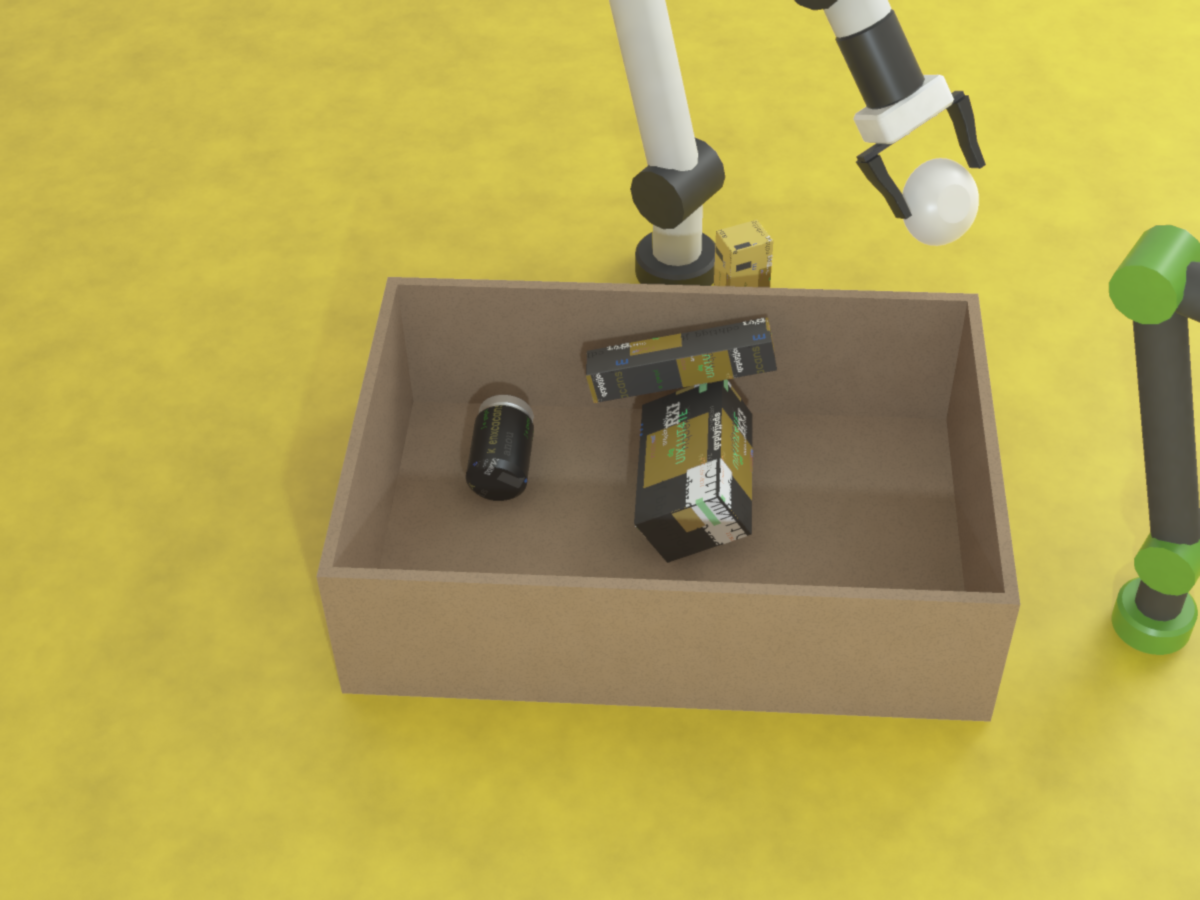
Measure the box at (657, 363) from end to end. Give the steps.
Actual size ≈ 18.9 cm
Edge pixels: (586, 377), (772, 343)
Size in pixels = √((772 - 586)² + (377 - 343)²) = 189 px
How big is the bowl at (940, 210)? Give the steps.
Actual size ≈ 8.4 cm
Edge pixels: (939, 158), (942, 244)
Size in pixels = √((942 - 939)² + (244 - 158)²) = 86 px
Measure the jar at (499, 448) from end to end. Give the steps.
Actual size ≈ 11.3 cm
Edge pixels: (493, 500), (507, 395)
Size in pixels = √((507 - 493)² + (500 - 395)²) = 106 px
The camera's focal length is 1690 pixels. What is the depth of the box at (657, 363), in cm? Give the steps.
Depth = focal length × actual size / size in pixels = 1690 × 18.9 / 189 = 169.0 cm
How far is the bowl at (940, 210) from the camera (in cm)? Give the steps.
Depth = focal length × actual size / size in pixels = 1690 × 8.4 / 86 = 165.1 cm
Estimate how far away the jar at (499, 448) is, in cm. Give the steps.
Depth = focal length × actual size / size in pixels = 1690 × 11.3 / 106 = 180.2 cm
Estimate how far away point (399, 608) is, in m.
1.480
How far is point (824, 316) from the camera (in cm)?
171.7
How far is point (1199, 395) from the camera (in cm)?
183.2
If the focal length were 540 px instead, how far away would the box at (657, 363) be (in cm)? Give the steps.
Depth = focal length × actual size / size in pixels = 540 × 18.9 / 189 = 54.0 cm
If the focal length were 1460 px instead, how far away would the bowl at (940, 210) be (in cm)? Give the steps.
Depth = focal length × actual size / size in pixels = 1460 × 8.4 / 86 = 142.6 cm
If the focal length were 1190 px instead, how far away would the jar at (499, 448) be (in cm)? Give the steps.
Depth = focal length × actual size / size in pixels = 1190 × 11.3 / 106 = 126.9 cm
